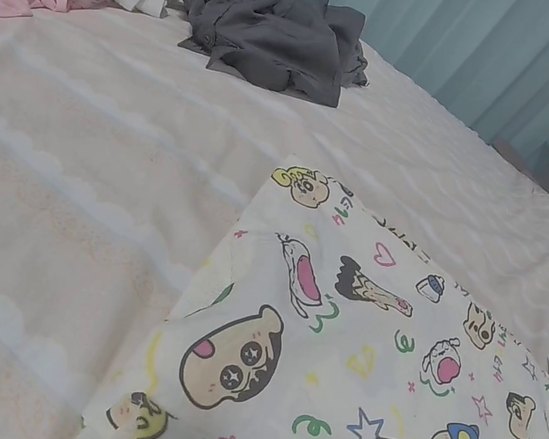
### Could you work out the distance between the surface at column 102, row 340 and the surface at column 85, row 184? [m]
0.095 m

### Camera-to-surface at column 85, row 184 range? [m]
0.167 m

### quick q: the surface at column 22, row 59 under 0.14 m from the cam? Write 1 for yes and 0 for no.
0

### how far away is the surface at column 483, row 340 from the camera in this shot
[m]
0.257 m

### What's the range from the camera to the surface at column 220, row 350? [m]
0.125 m

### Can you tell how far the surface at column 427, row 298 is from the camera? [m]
0.247 m

